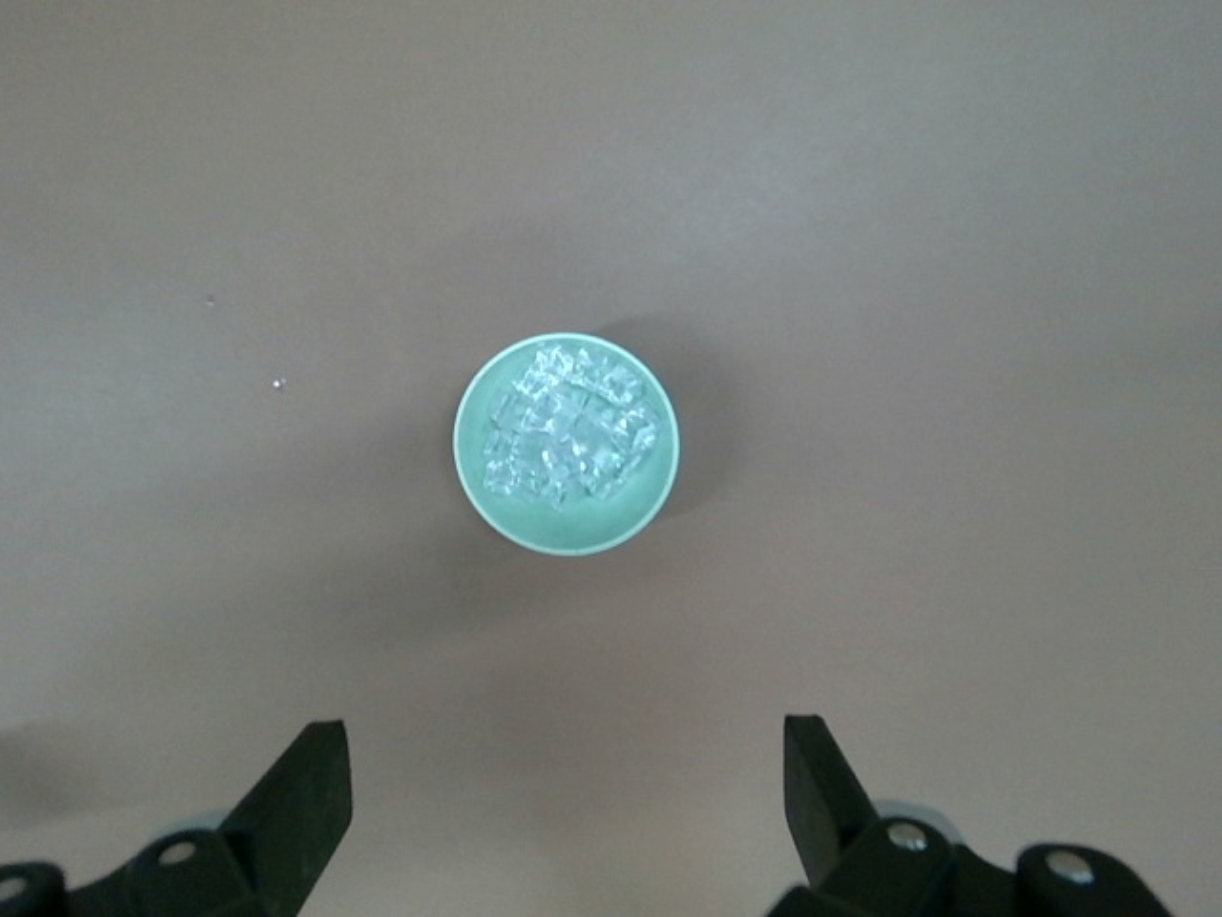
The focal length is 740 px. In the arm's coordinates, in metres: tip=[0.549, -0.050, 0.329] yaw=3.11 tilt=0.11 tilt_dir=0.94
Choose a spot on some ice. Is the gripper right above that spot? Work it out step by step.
Ice: pixel (566, 440)
Where the gripper would land: (623, 456)
Error right in the image ≈ -0.036 m
Error up in the image ≈ 0.011 m
Image right, in the arm's axes = (cos(yaw), sin(yaw)) = (cos(3.11), sin(3.11)) = (-1.000, 0.032)
Image up, in the arm's axes = (-sin(yaw), cos(yaw)) = (-0.032, -1.000)
Move = error right · image right + error up · image up = -0.036 · (-1.000, 0.032) + 0.011 · (-0.032, -1.000) = (0.036, -0.012) m
Target = tip + move = (0.549, -0.050) + (0.036, -0.012) = (0.585, -0.062) m
Length of the move = √(0.036² + (-0.012)²) = 0.038 m
Lined up (within 0.02 m)? 0.038 ≥ 0.02, so no
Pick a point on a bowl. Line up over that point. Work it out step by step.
Bowl: pixel (655, 493)
Where the gripper would land: (623, 456)
Error right in the image ≈ 0.020 m
Error up in the image ≈ -0.018 m
Image right, in the arm's axes = (cos(yaw), sin(yaw)) = (cos(3.11), sin(3.11)) = (-1.000, 0.032)
Image up, in the arm's axes = (-sin(yaw), cos(yaw)) = (-0.032, -1.000)
Move = error right · image right + error up · image up = 0.020 · (-1.000, 0.032) + (-0.018) · (-0.032, -1.000) = (-0.019, 0.019) m
Target = tip + move = (0.549, -0.050) + (-0.019, 0.019) = (0.530, -0.031) m
Length of the move = √((-0.019)² + 0.019²) = 0.027 m
Lined up to begin with (within 0.02 m)? 0.027 ≥ 0.02, so no
